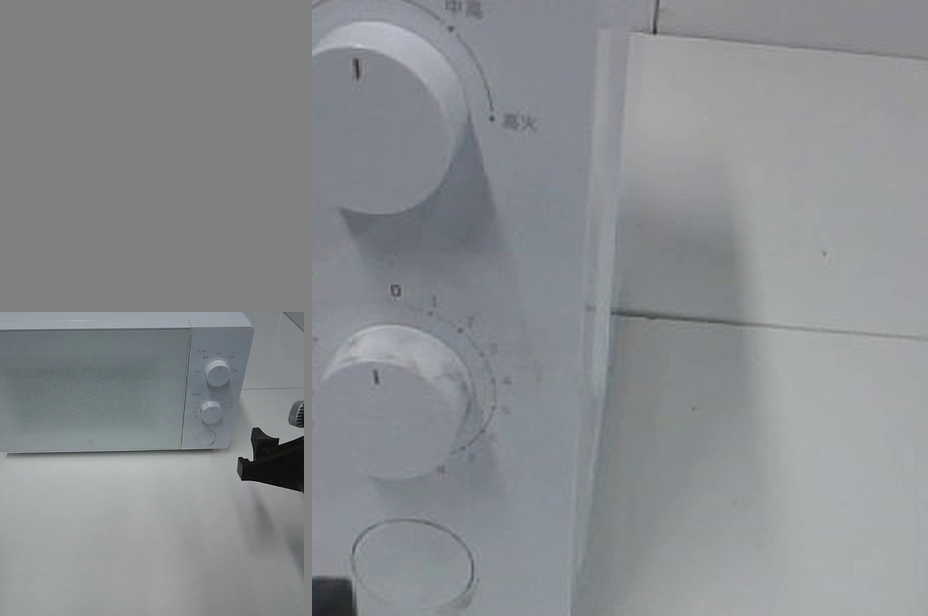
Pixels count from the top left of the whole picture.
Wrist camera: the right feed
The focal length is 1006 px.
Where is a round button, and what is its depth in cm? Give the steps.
Position in the image: (414, 568)
Edge pixels: (353, 564), (472, 564)
Span in pixels = 472 − 353 = 119 px
True span ≈ 3.5 cm
Depth = focal length × true span / span in pixels = 1006 × 3.5 / 119 = 29.6 cm
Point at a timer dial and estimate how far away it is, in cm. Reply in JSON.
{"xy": [387, 395], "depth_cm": 24.8}
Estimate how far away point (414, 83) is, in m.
0.21
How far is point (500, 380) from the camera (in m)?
0.26
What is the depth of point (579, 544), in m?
0.31
